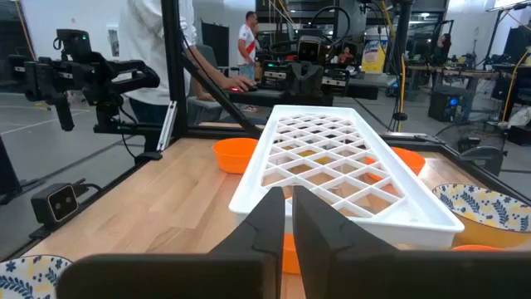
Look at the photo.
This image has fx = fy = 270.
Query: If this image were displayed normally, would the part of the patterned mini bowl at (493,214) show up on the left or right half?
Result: Right.
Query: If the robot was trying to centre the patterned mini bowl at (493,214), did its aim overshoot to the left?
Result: Yes.
